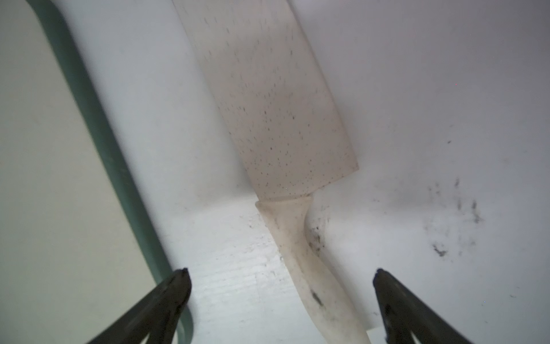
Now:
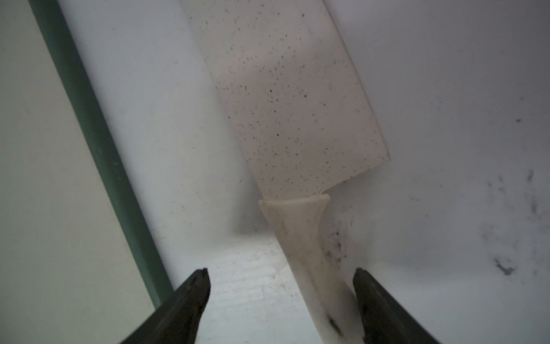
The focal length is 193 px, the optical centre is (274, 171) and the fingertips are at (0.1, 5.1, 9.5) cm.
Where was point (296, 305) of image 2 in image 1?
[284, 287]
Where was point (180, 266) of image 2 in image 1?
[183, 259]
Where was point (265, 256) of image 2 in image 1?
[258, 248]
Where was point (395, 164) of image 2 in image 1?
[361, 172]
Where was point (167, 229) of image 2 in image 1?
[171, 227]
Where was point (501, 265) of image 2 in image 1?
[437, 249]
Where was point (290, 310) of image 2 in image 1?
[279, 291]
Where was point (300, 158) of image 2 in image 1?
[289, 168]
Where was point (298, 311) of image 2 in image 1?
[285, 292]
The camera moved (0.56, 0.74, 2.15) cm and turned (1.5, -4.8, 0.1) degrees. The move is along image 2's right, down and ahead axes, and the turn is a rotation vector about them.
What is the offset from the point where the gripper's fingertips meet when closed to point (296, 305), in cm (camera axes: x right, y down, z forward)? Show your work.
Match in image 1: (284, 287)
Lens distortion: small, but non-square pixels can throw off triangulation
Depth by eye ~ 11.4 cm
Right of the camera ~ 1.3 cm
Down from the camera ~ 7.4 cm
From the fingertips = (right, down, depth) - fingertips = (1.3, 7.4, 11.4) - (0.1, 5.1, 9.5) = (1.2, 2.3, 1.9) cm
Would the fingertips close on that exact spot? no
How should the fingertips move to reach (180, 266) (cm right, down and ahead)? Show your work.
Match in image 1: (183, 259)
Lens distortion: small
Without the rotation = (183, 259) rotated by (-1.5, 4.8, -0.1) degrees = (201, 262)
Disparity in x = 201 - 180 = 21 px
Pixels from centre = 201 - 274 = -73 px
Depth = (focal length * move right - pixels from centre * move ahead) / disparity = (193 * 0.56 - (-73) * 2.15) / 21 = (108.08 - (-156.95)) / 21 = 265.03 / 21 = 12.6 cm
Right of the camera ~ -6.2 cm
Down from the camera ~ 5.8 cm
From the fingertips = (right, down, depth) - fingertips = (-6.2, 5.8, 12.6) - (0.1, 5.1, 9.5) = (-6.3, 0.7, 3.1) cm
Would the fingertips close on that exact spot? no
